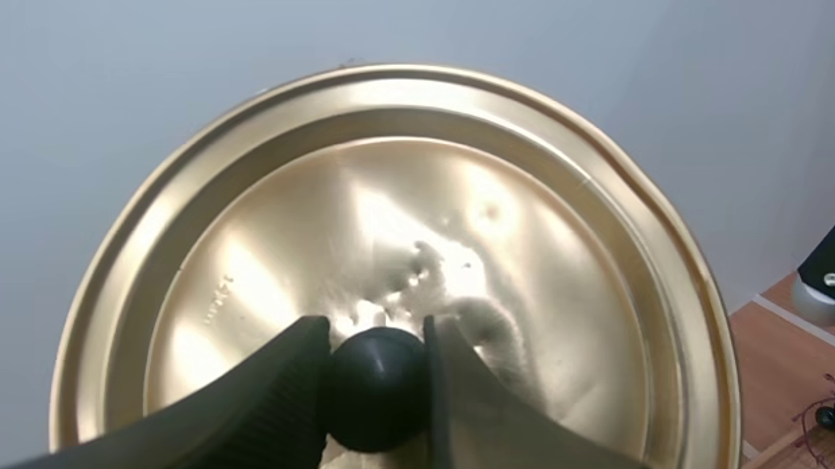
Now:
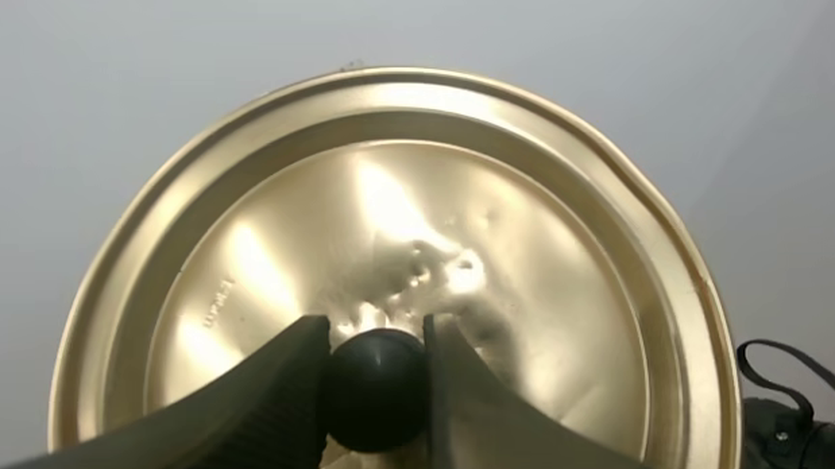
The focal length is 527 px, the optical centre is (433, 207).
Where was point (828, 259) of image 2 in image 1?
[760, 126]
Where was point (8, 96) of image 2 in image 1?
out of view
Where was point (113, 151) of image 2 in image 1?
out of view
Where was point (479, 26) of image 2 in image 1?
out of view
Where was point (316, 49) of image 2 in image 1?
out of view
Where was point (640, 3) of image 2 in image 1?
out of view
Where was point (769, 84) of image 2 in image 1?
out of view
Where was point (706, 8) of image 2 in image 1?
out of view
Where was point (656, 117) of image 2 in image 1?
out of view
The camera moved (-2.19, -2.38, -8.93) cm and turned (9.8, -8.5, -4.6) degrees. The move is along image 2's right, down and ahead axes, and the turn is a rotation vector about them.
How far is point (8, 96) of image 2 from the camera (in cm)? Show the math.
In image 1: out of view, so can't triangulate
Depth ≈ 37.7 cm
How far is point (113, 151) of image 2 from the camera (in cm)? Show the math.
In image 1: out of view, so can't triangulate
Depth ≈ 39.4 cm
